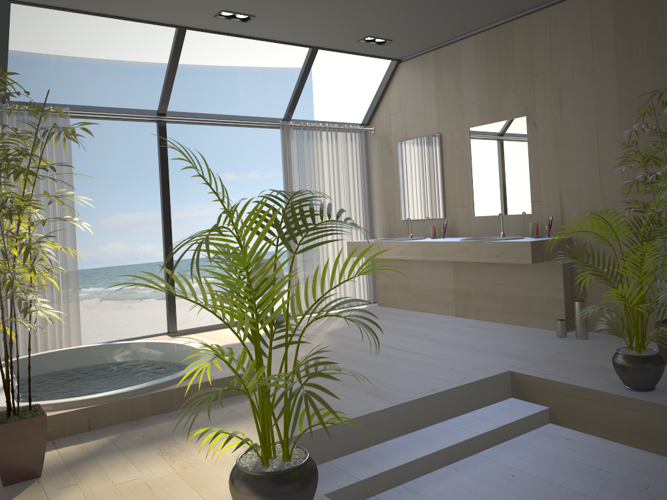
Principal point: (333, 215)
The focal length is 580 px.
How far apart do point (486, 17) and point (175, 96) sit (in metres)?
12.1

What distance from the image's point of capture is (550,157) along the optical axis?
4906mm

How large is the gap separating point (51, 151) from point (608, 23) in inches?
180

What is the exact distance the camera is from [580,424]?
130 inches

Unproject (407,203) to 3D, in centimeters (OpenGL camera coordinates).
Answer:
(82, 13, -636)

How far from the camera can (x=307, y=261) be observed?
6.25 metres

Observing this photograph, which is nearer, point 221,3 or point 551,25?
point 221,3

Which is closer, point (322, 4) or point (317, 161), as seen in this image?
point (322, 4)

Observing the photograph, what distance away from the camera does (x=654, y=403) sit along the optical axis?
2951mm

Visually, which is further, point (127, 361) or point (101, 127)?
point (101, 127)

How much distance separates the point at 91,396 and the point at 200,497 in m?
1.17

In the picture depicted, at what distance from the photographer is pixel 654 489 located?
259 cm

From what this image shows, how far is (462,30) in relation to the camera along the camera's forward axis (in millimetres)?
5471

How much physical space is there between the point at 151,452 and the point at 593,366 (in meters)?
2.71

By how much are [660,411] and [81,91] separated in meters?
14.9

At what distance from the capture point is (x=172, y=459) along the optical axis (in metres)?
2.56

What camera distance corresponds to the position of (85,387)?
12.3 ft

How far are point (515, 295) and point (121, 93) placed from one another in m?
13.0

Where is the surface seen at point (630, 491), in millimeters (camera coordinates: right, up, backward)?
(1331, -1238, -2587)

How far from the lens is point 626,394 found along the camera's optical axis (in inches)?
122

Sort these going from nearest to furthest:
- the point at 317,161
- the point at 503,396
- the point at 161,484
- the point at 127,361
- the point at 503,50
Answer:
the point at 161,484
the point at 503,396
the point at 127,361
the point at 503,50
the point at 317,161

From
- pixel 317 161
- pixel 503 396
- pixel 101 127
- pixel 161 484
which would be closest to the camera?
pixel 161 484

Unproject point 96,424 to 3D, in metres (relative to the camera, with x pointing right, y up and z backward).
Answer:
(-1.23, -1.09, -3.01)
